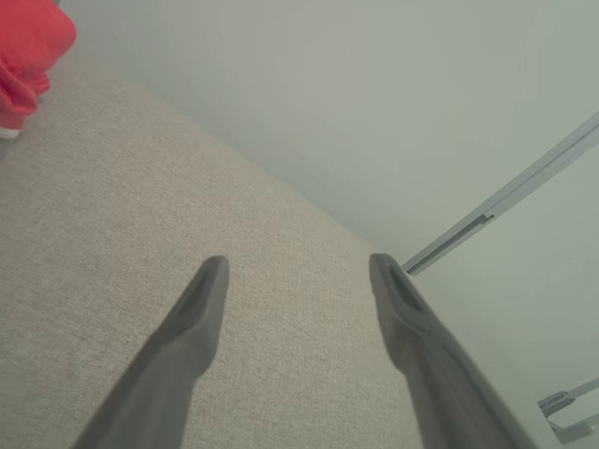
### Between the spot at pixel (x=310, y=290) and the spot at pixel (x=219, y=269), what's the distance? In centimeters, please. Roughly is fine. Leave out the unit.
26

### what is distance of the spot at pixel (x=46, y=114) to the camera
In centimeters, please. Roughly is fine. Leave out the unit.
29

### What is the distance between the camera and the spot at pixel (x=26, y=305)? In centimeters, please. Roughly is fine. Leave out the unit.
18

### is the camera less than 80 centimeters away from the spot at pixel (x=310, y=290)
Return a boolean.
true

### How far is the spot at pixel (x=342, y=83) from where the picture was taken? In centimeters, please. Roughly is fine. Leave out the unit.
73

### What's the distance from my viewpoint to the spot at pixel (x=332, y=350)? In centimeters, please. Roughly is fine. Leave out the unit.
31

